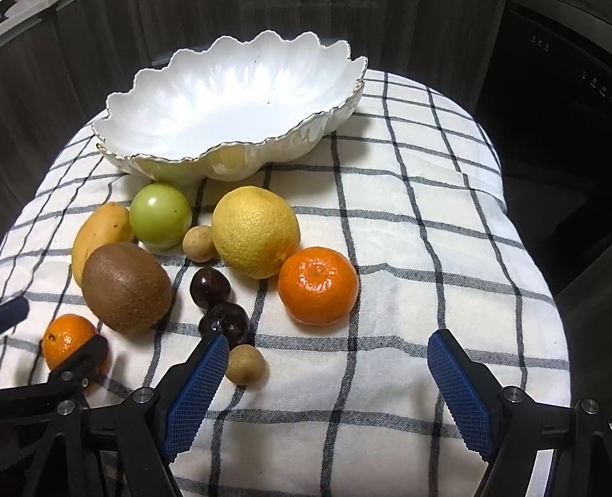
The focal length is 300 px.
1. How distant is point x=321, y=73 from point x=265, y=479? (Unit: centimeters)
Best guess: 38.5 cm.
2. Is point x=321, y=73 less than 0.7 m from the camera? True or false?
true
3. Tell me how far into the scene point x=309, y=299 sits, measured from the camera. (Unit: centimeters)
Somewhere near 15.9 cm.
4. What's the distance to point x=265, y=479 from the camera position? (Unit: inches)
It's roughly 4.9 in from the lens.
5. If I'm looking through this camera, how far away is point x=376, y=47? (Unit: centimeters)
Looks like 66.1 cm.
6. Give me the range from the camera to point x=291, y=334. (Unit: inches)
It's about 7.0 in away.
